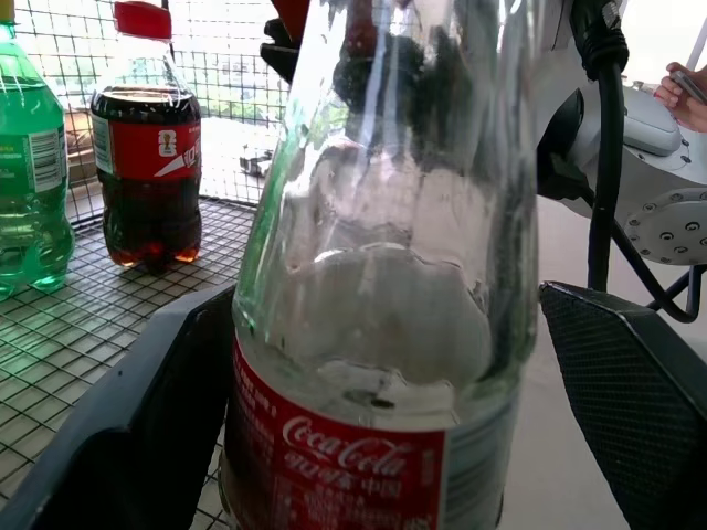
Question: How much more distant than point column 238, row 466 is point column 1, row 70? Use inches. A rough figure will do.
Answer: Looks like 5 inches.

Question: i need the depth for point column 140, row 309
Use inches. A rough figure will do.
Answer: Roughly 10 inches.

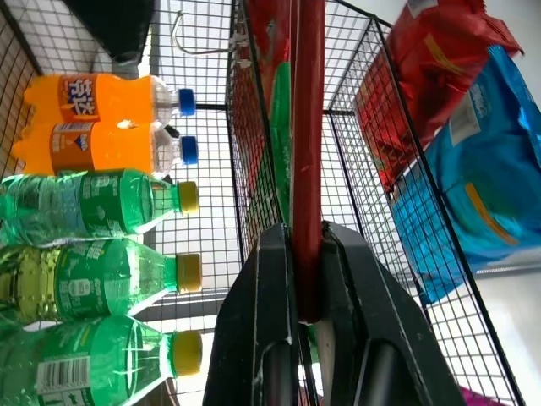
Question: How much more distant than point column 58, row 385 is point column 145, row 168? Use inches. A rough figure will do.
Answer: Looks like 5 inches.

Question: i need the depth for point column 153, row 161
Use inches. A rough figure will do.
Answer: Roughly 13 inches.

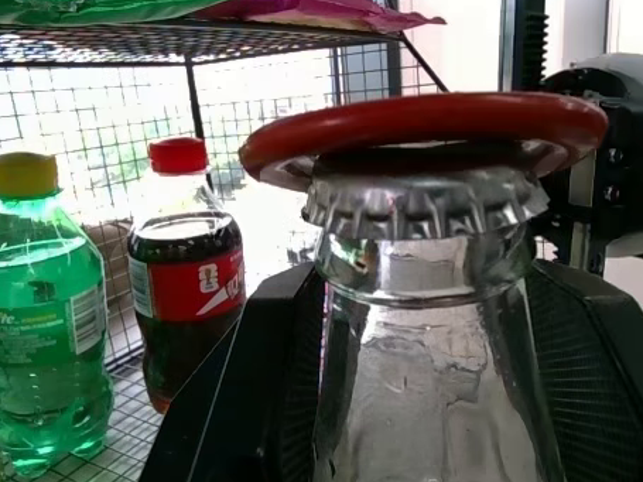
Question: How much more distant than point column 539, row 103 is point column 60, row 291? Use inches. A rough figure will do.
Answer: Looks like 8 inches.

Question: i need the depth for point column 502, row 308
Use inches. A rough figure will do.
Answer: Roughly 3 inches.

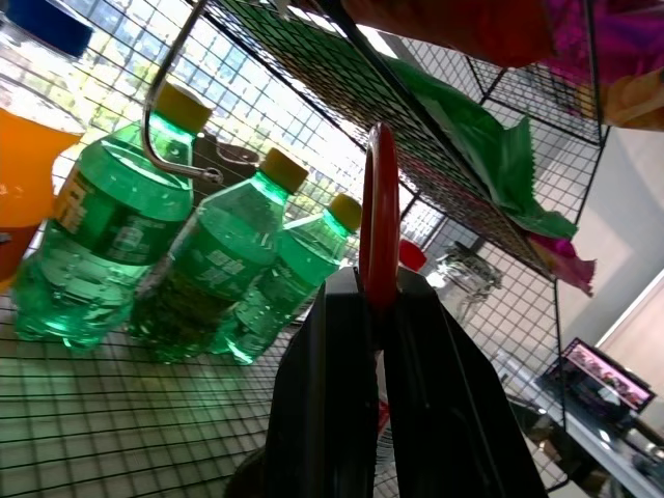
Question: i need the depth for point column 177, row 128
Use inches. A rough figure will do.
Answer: Roughly 9 inches.

